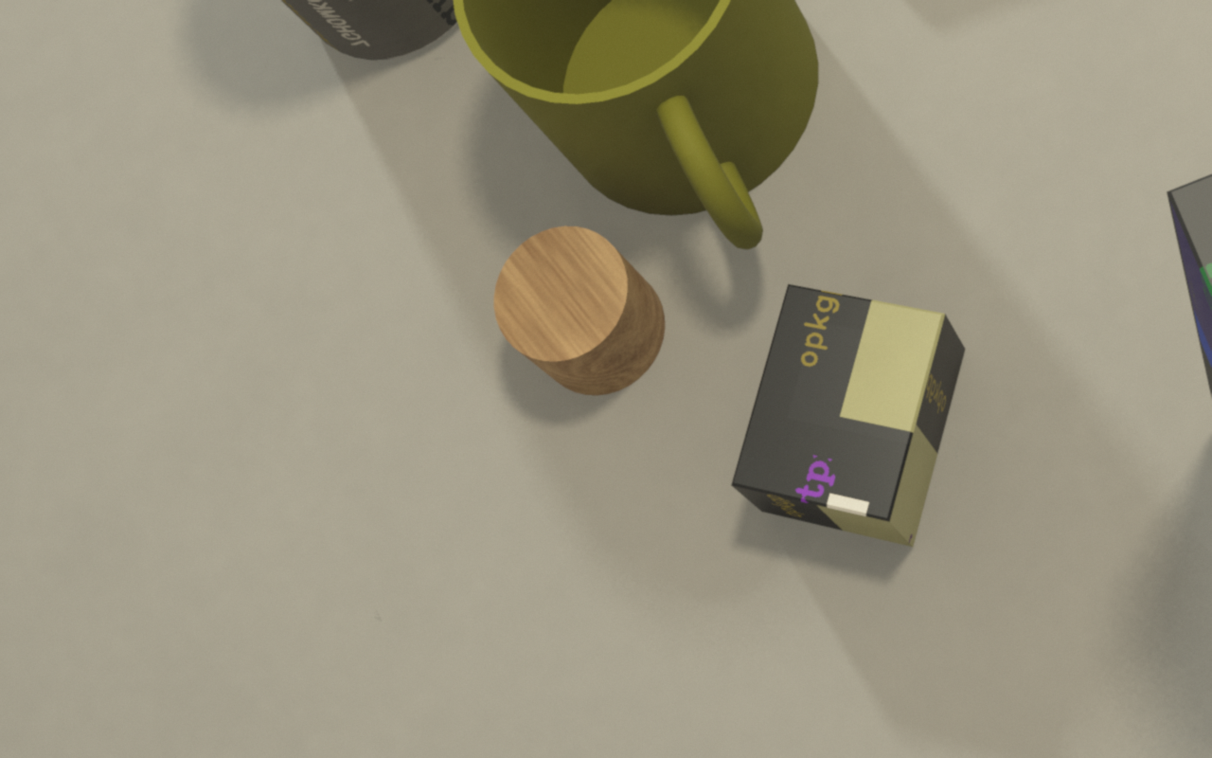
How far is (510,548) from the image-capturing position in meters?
0.664

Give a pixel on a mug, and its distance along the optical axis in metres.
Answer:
(639,122), 0.608 metres

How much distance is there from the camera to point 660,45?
0.692 metres

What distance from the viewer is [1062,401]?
0.620 meters

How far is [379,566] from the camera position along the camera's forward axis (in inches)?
26.66

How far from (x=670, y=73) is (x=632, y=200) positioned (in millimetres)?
88

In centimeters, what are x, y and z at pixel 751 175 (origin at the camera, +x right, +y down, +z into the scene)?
(4.6, -6.4, 66.3)

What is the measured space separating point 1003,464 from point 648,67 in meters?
0.180

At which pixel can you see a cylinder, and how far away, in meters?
(579, 311), 0.636 meters

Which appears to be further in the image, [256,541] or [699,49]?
[256,541]

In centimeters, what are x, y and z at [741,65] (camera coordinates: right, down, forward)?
(4.0, -9.2, 61.2)

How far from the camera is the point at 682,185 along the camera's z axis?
65.3 cm

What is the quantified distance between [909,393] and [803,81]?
118 millimetres

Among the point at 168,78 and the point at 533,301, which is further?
the point at 168,78

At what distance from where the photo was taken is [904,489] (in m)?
0.598

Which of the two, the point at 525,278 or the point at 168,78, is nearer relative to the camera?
the point at 525,278

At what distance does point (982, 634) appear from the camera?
0.608 metres

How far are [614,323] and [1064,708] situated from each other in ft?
0.566

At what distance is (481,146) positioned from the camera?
2.324 ft
